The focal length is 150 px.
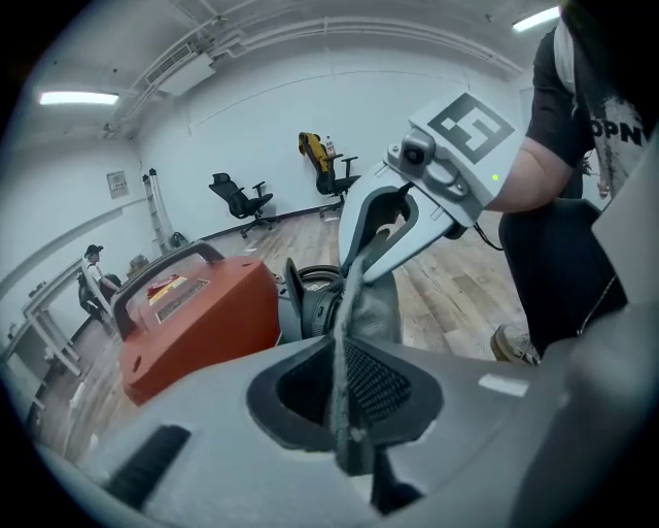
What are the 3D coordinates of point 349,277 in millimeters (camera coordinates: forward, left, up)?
(125, -12, -15)

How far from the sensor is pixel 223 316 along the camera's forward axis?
9.3 centimetres

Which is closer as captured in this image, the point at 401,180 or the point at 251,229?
the point at 401,180

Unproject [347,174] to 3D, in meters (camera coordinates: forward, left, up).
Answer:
(2.156, -0.187, 1.255)

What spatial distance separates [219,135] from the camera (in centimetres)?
185.2

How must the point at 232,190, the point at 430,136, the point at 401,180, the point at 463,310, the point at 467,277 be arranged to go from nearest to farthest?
1. the point at 430,136
2. the point at 401,180
3. the point at 463,310
4. the point at 467,277
5. the point at 232,190

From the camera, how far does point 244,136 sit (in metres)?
1.918

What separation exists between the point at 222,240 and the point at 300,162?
180.5cm

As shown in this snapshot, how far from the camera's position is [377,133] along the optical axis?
196.0 cm

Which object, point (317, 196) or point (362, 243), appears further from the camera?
point (317, 196)

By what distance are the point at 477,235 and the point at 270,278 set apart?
1422mm

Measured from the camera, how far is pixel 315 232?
1.599 m

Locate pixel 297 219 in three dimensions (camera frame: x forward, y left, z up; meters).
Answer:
(2.403, 0.604, 0.635)

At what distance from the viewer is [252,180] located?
7.490ft

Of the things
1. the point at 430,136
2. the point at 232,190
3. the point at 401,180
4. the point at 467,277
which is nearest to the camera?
the point at 430,136

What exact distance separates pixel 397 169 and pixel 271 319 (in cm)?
18.3

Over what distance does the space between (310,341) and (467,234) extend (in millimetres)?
1392

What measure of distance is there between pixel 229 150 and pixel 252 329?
3.165 m

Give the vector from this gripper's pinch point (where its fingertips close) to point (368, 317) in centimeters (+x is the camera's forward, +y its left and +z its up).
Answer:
(1.5, -2.0, 0.4)

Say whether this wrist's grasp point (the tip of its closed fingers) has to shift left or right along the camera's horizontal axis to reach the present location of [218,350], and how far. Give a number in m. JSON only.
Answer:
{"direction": "left", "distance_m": 0.087}

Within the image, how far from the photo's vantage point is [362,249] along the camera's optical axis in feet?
0.480

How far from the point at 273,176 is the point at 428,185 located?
8.942 ft

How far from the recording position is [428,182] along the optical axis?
0.375 ft

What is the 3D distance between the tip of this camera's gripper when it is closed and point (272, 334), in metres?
0.070

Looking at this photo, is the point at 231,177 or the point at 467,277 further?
the point at 231,177

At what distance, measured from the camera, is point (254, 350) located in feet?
0.357

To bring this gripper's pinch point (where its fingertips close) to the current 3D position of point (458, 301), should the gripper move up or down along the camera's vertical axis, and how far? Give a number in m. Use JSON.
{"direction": "down", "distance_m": 0.122}
